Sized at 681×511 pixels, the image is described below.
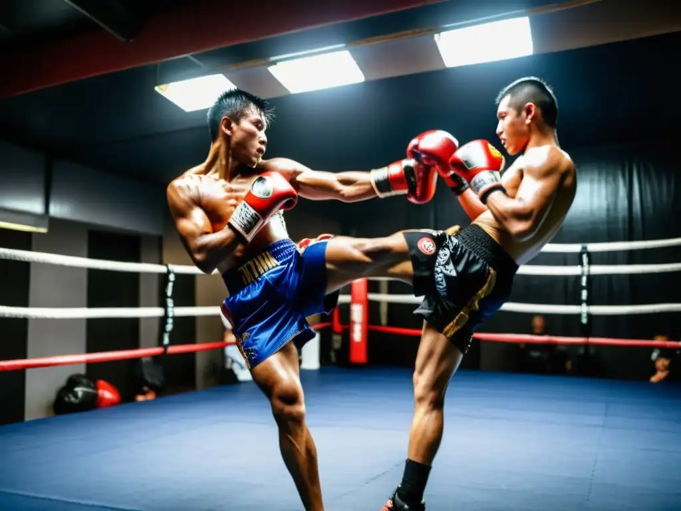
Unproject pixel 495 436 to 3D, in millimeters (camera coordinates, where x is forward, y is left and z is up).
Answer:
(2551, -709, -825)

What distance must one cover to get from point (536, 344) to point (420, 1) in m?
3.52

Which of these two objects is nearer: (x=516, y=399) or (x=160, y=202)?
(x=516, y=399)

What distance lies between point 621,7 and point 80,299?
18.5 feet

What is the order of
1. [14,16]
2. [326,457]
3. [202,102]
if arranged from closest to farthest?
[326,457] < [14,16] < [202,102]

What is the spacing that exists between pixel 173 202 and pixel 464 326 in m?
0.91

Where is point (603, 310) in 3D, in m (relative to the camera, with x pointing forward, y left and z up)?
(4.09, -1.93, -0.40)

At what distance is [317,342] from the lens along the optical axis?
5270 millimetres

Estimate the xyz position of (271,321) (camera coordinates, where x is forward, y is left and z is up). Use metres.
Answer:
(1.52, 0.19, -0.18)

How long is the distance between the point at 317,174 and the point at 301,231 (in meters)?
4.90

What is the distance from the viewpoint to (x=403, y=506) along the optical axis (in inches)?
59.4

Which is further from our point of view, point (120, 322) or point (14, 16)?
point (120, 322)

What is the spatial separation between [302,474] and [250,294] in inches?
19.2

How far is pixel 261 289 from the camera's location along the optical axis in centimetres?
152

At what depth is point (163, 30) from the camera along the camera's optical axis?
3.33 m

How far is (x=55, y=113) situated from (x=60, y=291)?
2288mm

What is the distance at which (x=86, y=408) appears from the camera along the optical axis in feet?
14.1

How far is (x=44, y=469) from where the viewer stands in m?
2.07

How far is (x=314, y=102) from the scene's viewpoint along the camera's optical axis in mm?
4473

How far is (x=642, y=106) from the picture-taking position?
4.48 m

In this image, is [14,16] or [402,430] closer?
[402,430]

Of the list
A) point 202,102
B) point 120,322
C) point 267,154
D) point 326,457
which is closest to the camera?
point 326,457

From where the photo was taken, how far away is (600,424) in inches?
108
